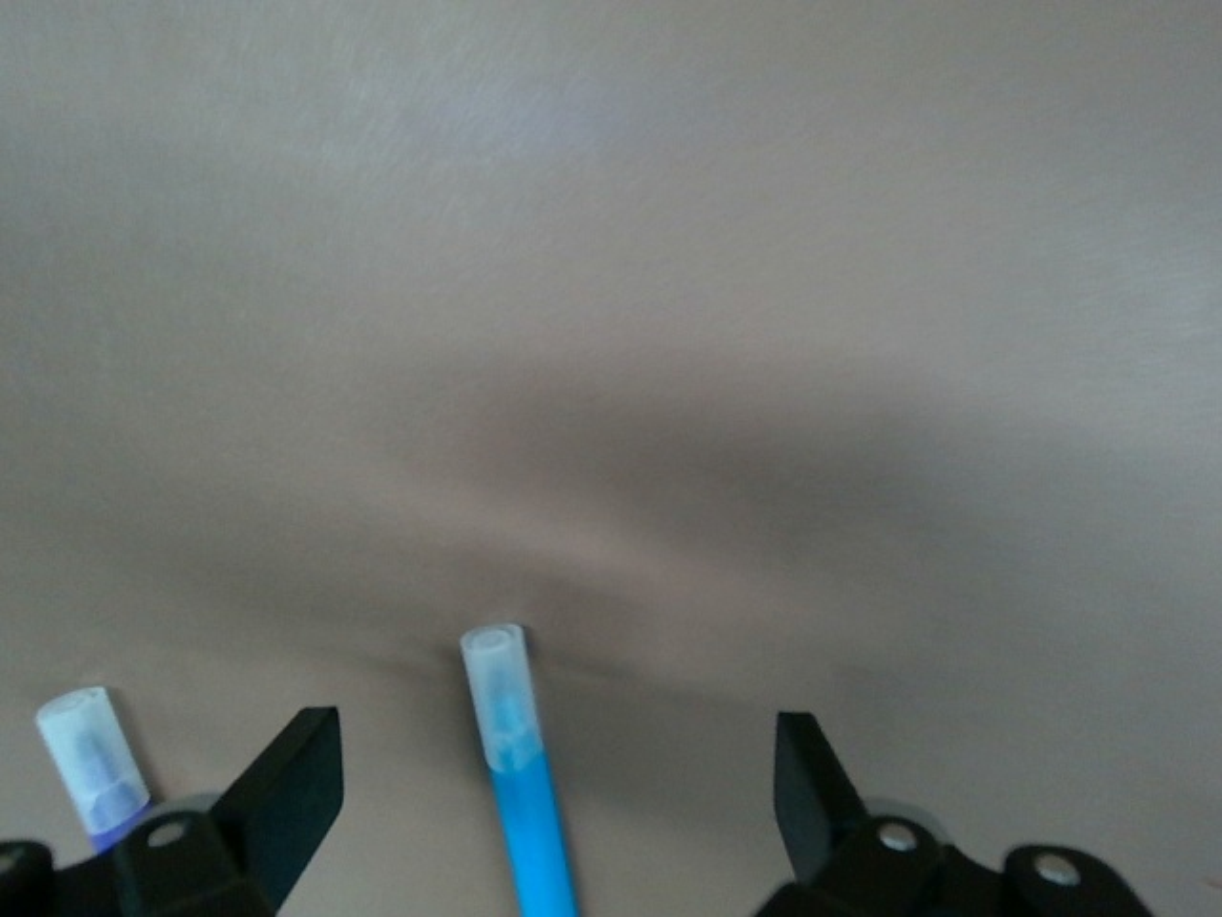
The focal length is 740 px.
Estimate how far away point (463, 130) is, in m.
0.162
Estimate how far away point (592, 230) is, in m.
0.167
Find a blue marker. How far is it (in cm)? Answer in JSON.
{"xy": [493, 650], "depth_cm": 18.7}
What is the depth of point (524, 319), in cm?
17.2
